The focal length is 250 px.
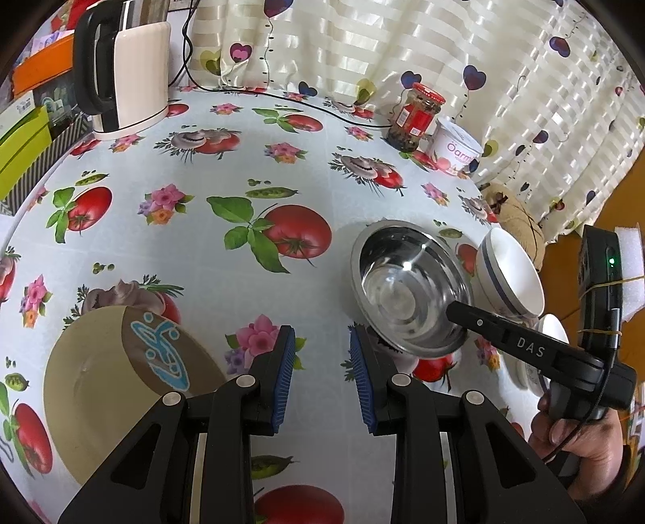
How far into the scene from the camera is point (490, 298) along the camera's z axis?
204 millimetres

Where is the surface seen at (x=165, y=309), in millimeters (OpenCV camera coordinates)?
(-119, 30, 162)

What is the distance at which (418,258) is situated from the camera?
23.0 cm

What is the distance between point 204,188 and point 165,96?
0.241 m

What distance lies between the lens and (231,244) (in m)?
0.208

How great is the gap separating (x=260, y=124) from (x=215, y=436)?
0.399 metres

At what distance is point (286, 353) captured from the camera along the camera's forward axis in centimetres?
10.0

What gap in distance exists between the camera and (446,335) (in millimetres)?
185

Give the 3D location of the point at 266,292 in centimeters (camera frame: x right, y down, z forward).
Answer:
(-4.3, 1.8, 19.5)

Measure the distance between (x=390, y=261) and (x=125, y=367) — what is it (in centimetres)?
23.5

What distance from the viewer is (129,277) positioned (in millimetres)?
163

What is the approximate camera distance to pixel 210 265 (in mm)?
192

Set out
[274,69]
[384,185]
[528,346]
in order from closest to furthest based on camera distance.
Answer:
[528,346] < [384,185] < [274,69]

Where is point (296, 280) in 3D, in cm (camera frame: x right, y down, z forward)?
(-2.0, 0.8, 20.8)

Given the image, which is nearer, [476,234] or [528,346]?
[528,346]

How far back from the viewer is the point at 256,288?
0.635 ft

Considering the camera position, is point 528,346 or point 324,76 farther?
point 324,76

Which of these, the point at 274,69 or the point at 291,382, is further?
the point at 274,69

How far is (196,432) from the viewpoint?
6.5 cm

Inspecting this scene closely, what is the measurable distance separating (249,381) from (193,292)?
0.125m

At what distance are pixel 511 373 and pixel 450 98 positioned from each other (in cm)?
57.3

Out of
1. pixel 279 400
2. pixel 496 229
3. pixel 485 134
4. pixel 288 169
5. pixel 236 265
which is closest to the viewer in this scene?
pixel 279 400

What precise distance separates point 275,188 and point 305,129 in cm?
17.0
